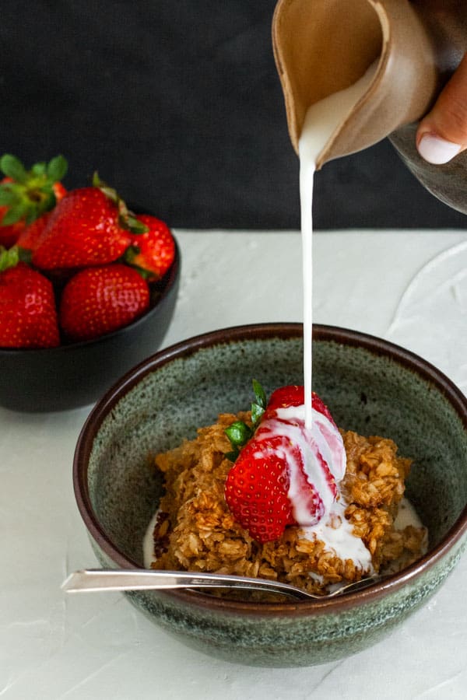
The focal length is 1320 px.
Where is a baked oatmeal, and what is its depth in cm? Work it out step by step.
Pixel: (298, 547)
Edges: (158, 510), (424, 529)
Size in the image = sqrt((424 - 158)^2 + (529 - 510)^2) = 267 px
True size: about 10.7 cm
Distance = focal length * true size / size in the image = 1320 * 10.7 / 267 = 52.9 cm
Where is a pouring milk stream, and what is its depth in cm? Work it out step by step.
Pixel: (308, 158)
Edges: (305, 425), (330, 96)
Size in the image = sqrt((330 - 305)^2 + (425 - 96)^2) = 330 px
True size: about 12.4 cm
Distance = focal length * true size / size in the image = 1320 * 12.4 / 330 = 49.6 cm
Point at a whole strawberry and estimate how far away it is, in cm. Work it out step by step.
Pixel: (284, 465)
Edges: (262, 541), (303, 389)
Size in the image = sqrt((303 - 262)^2 + (541 - 389)^2) = 157 px
True size: about 6.2 cm
Distance = focal length * true size / size in the image = 1320 * 6.2 / 157 = 52.1 cm
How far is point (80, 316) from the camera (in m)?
0.64
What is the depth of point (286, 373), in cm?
59.9
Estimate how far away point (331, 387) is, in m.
0.60
